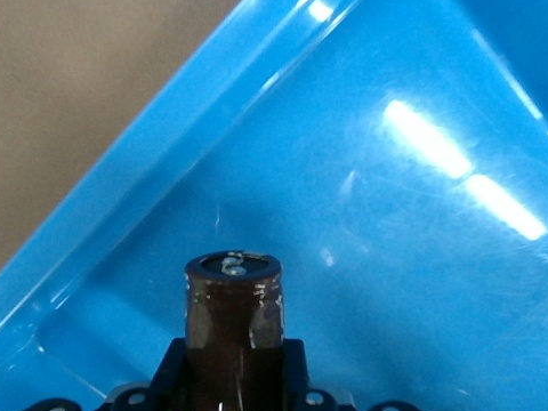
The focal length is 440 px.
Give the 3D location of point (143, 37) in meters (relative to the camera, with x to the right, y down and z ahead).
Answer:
(-0.045, -0.058, 0.152)

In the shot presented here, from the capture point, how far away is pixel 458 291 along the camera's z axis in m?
0.185

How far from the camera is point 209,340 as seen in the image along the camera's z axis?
0.126 metres

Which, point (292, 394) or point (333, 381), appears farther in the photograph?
point (333, 381)

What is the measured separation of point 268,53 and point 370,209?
73mm

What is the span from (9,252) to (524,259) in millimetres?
211

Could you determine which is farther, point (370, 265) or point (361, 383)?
point (361, 383)

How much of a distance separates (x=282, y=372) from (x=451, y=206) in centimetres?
9.1

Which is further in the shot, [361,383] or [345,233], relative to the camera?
[361,383]

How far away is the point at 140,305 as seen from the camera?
18.4 cm

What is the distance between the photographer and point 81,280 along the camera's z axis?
0.586ft

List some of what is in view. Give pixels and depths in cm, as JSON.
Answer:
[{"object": "dark brown electrolytic capacitor", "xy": [233, 356], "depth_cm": 12.6}]

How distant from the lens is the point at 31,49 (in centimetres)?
15.3

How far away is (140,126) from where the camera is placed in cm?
13.1

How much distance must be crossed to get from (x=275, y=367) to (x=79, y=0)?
13.6cm

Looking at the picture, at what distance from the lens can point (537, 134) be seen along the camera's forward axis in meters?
0.164

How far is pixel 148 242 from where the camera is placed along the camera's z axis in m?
0.174

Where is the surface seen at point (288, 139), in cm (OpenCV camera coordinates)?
(0.5, -2.4, 16.2)
